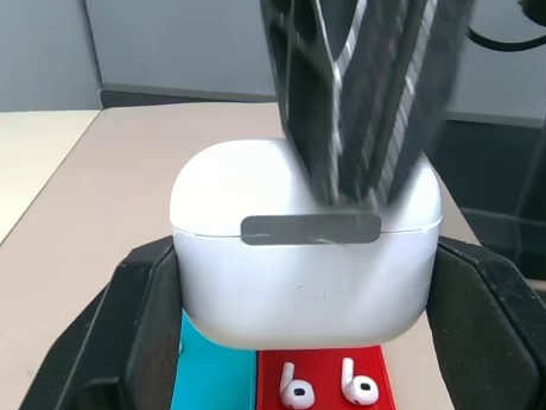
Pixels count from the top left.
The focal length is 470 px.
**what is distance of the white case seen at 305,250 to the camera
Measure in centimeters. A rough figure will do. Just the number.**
8

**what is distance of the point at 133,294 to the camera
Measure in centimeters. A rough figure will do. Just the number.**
7

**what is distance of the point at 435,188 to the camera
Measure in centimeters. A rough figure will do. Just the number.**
8

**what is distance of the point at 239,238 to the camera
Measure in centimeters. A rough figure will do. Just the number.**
8

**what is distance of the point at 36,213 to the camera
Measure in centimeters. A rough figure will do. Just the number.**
43

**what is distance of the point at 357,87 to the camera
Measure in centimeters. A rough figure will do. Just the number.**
7

